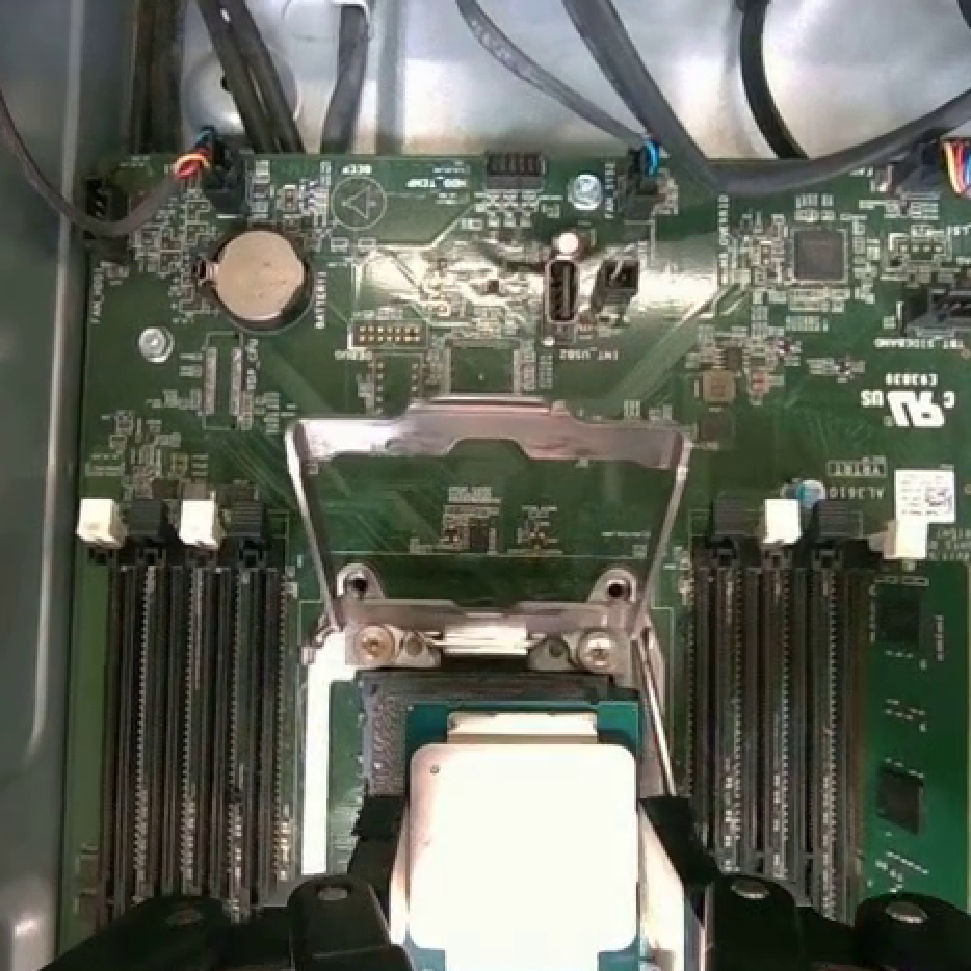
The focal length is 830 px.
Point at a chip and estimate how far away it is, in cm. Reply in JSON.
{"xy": [820, 248], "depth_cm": 18.1}
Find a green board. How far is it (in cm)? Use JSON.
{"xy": [768, 333], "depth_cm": 18.0}
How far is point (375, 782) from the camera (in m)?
0.17
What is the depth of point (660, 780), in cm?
17.1
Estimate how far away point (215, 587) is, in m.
0.17
